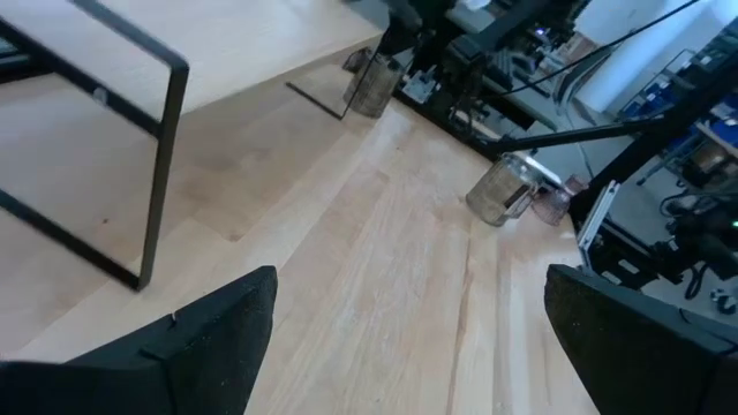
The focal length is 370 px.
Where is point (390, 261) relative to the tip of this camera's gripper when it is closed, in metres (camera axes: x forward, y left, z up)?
(0.311, -0.011, -0.037)

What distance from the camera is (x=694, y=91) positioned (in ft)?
2.050

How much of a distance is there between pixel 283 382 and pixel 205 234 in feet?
0.472

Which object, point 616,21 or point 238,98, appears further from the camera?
point 616,21

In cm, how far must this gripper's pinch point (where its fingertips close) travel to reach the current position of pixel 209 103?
16.9

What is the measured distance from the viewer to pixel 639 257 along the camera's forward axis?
79.2 centimetres

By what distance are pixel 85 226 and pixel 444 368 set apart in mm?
326

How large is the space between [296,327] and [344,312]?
50 millimetres

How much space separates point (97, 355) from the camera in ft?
0.199

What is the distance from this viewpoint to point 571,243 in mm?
683

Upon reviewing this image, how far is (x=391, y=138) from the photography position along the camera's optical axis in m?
0.632

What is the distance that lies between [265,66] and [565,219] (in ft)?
2.230

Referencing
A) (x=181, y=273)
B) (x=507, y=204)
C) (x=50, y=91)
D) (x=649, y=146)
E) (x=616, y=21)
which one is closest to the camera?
(x=181, y=273)

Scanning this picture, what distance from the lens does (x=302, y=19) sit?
1.265 feet

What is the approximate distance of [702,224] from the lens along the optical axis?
0.750 m

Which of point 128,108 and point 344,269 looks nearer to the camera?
point 128,108

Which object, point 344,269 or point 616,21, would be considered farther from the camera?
point 616,21

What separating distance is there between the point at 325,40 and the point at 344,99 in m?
0.266

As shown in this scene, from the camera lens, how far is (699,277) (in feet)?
2.623

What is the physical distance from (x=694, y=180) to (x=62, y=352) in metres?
5.706

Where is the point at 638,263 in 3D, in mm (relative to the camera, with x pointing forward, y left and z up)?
(799, -575, -112)

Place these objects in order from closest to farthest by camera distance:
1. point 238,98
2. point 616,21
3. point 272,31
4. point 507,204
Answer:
point 238,98, point 272,31, point 507,204, point 616,21

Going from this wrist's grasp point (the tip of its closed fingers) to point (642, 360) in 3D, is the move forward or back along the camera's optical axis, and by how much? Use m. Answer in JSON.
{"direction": "back", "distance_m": 0.039}

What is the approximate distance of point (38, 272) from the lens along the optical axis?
0.809ft

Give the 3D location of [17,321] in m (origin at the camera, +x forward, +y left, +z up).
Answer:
(0.224, 0.214, -0.066)

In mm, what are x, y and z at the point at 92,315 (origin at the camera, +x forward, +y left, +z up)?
(244, 185, -69)

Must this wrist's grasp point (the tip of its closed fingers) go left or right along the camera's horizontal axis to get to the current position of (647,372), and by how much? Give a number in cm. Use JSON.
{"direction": "right", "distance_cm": 4.2}
